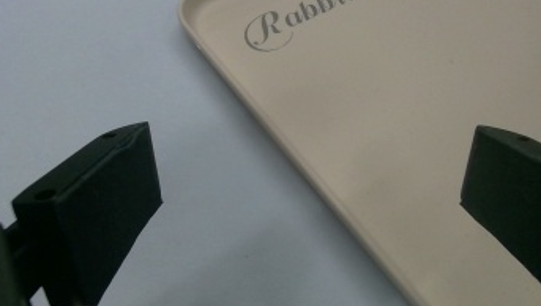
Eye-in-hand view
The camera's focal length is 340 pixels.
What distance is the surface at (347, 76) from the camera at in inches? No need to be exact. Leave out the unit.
7
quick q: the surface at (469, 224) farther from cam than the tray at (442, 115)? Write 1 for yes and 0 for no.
0
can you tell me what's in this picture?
a beige, flat, tray-like item with a raised edge and grey lettering lies on a pale grey surface, with two dark gripper fingers at the sides of the view.
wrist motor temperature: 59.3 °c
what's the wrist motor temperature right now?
59.3 °c
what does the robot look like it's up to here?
it seems to be holding its open gripper over a beige tray-like item, maybe about to pick it up.
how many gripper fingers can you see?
there are two gripper fingers in view.
